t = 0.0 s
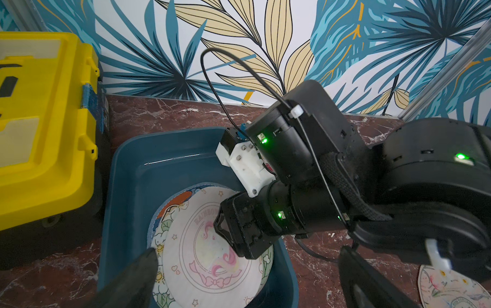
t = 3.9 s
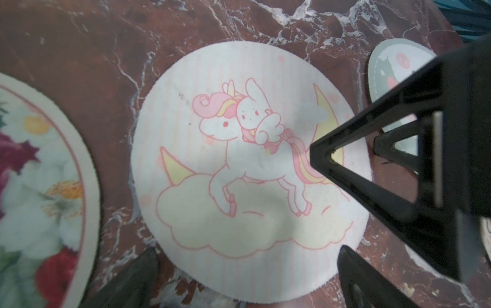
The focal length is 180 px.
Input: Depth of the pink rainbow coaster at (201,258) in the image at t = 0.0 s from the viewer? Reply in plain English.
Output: Its depth is about 30cm.
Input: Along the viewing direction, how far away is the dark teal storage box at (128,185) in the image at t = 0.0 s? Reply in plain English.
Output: Around 36cm.
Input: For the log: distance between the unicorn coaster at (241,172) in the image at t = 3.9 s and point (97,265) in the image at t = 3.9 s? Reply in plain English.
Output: I'd say 9cm.
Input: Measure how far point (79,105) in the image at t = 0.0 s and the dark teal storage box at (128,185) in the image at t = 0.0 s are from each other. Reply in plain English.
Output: Just about 15cm.
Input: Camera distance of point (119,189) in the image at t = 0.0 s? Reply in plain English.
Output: About 32cm from the camera.
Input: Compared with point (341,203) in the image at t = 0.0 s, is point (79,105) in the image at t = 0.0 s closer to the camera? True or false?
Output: false
